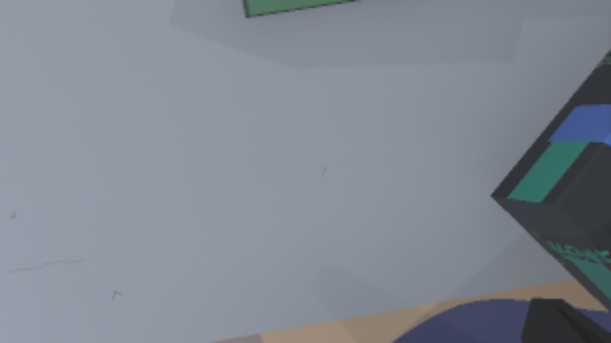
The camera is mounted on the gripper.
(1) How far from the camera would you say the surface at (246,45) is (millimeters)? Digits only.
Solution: 169
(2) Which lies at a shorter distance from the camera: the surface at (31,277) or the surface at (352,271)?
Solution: surface at (31,277)
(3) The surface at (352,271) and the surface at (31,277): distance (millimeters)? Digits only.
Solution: 72
